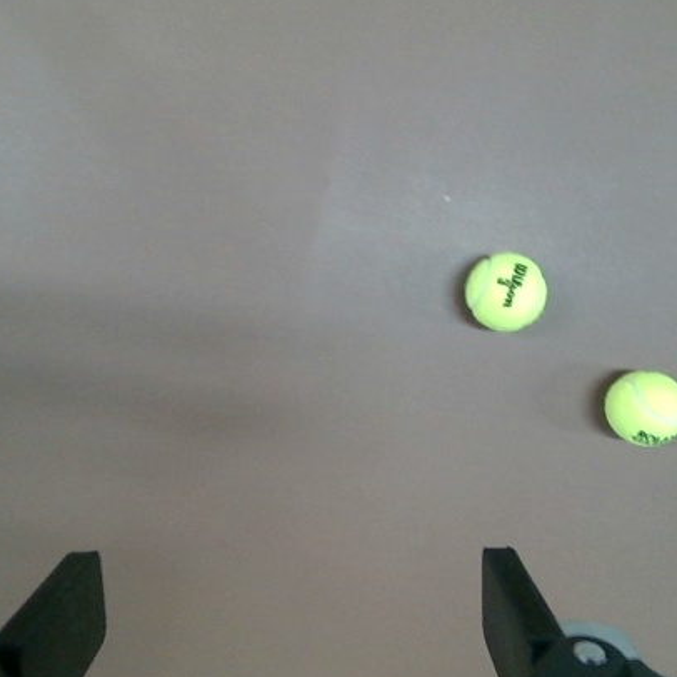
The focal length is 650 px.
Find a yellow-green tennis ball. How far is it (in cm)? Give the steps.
Position in the image: (649, 411)
Opposite edges: (647, 372), (647, 446)
Span in the image = 446 - 372 = 74 px
Physical span ≈ 6.5 cm
Distance from the camera = focal length * physical span / span in the image = 650 * 6.5 / 74 = 57.1 cm
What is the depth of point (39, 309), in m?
0.608
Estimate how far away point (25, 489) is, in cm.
62.3
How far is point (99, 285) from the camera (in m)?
0.605
